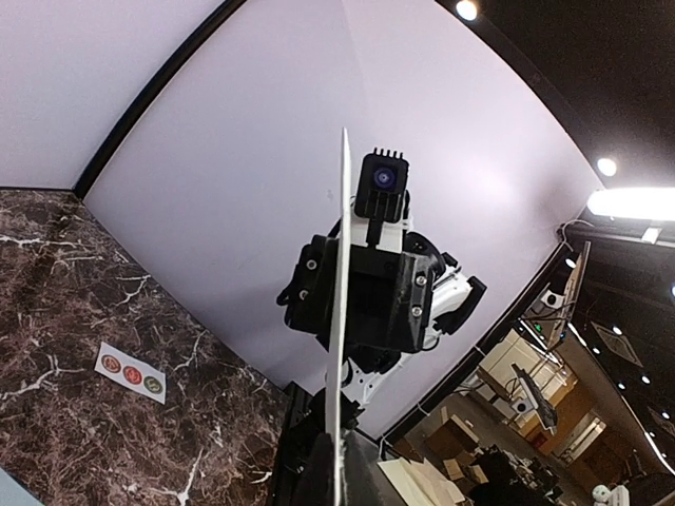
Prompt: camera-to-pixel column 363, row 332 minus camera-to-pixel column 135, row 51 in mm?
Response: -362

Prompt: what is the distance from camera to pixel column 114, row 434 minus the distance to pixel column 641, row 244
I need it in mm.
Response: -148

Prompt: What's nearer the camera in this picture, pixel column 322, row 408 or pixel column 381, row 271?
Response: pixel column 381, row 271

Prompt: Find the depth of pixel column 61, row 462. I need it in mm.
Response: 256

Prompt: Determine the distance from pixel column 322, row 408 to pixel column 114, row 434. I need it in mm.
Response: 340

